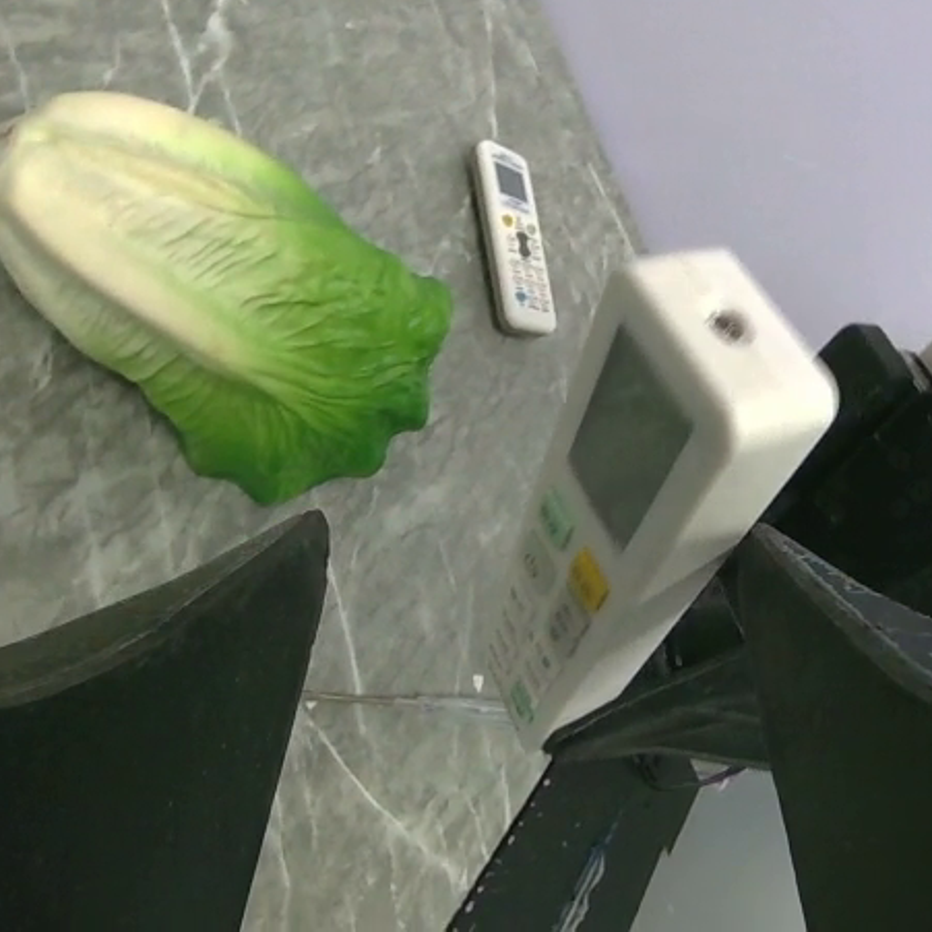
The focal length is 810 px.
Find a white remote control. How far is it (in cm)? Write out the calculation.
Position in the image: (521, 292)
Opposite edges: (497, 143), (529, 332)
Span in pixels = √((529 − 497)² + (332 − 143)²) = 192 px
Physical span ≈ 13.3 cm
Distance = focal length × physical span ÷ span in pixels = 810 × 13.3 ÷ 192 = 56.1 cm
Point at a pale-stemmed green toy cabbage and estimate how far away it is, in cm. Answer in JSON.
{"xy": [174, 249], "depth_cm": 26.8}
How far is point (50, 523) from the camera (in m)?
0.288
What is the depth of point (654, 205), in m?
0.752
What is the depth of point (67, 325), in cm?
27.5
